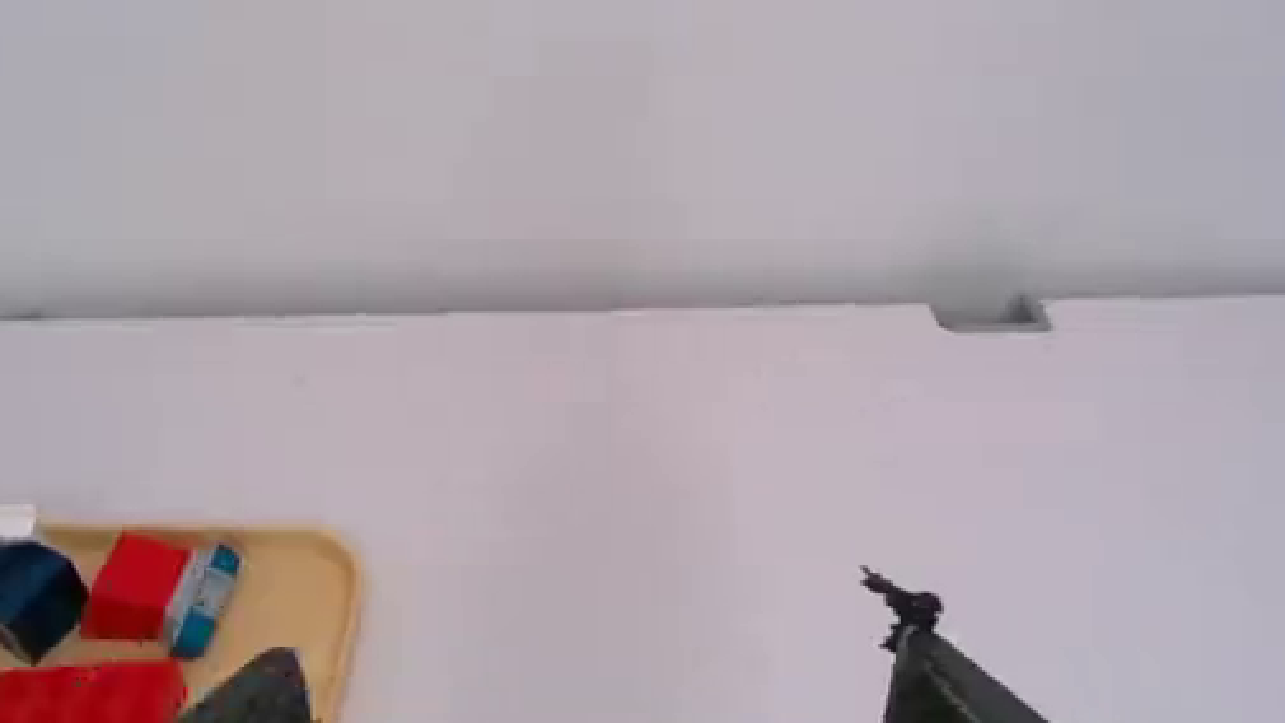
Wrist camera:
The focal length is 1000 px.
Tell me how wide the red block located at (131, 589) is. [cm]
~3 centimeters
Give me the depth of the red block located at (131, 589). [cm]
~38 centimeters
